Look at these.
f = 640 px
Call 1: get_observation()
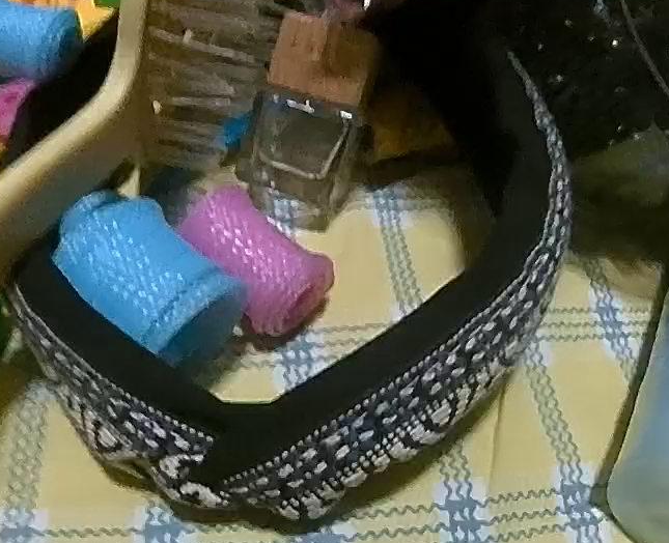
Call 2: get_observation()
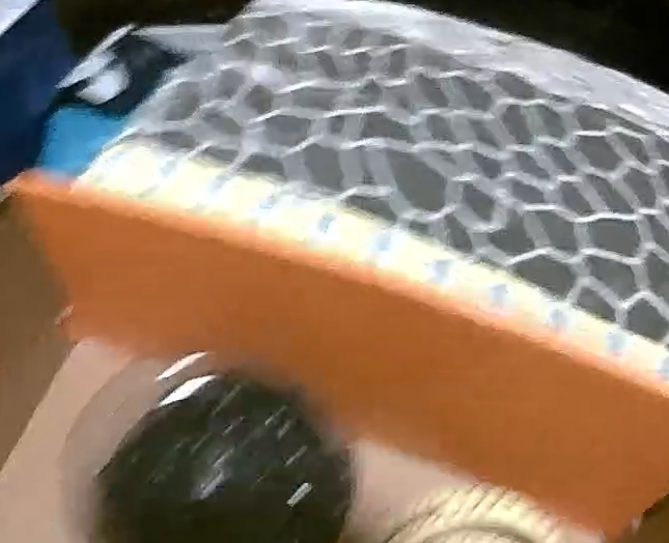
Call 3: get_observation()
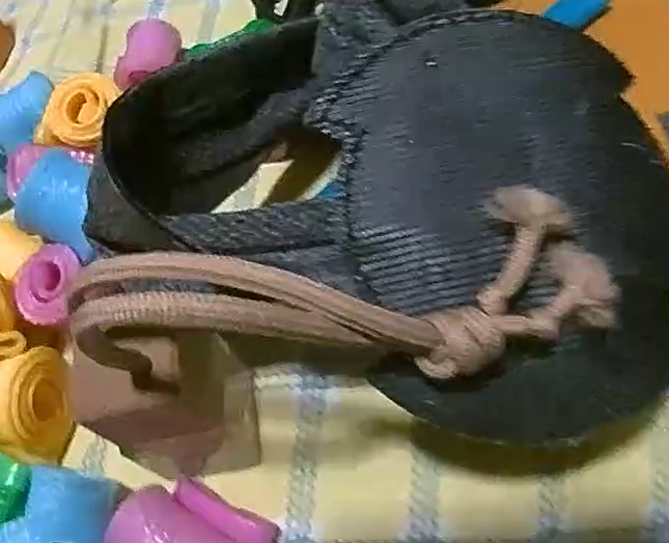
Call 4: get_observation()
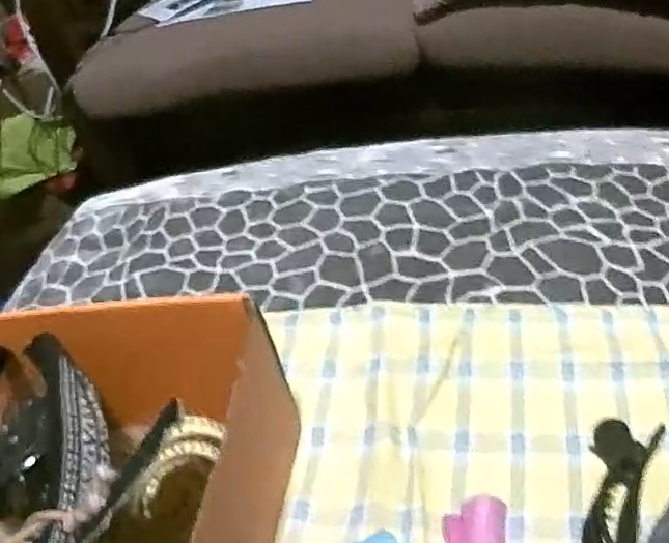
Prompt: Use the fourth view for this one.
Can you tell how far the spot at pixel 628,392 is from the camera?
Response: About 12.3 inches from the camera.

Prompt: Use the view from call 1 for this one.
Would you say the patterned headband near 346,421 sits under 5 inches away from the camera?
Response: yes

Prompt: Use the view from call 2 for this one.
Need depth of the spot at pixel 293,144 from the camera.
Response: Roughly 12.8 inches from the viewpoint.

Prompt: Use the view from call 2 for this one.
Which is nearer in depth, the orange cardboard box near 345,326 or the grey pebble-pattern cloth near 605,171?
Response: The orange cardboard box is nearer.

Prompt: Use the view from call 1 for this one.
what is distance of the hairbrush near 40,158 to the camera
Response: Roughly 4.3 inches.

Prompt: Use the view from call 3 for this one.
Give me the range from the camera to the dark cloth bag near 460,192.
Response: That's 4.4 inches.

